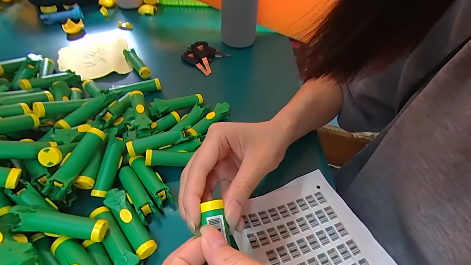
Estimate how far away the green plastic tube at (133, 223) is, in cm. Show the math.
Opposite edges: (109, 190), (150, 255)
Physical span ≈ 8.0 cm
Span in the image = √((150 − 109)² + (255 − 190)²) = 77 px
Focal length ≈ 240 px
Depth = focal length × physical span / span in the image = 240 × 8.0 / 77 = 24.9 cm
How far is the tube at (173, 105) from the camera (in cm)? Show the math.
Opposite edges: (149, 110), (200, 94)
Physical span ≈ 8.1 cm
Span in the image = √((200 − 149)² + (110 − 94)²) = 53 px
Depth = focal length × physical span / span in the image = 240 × 8.1 / 53 = 36.7 cm
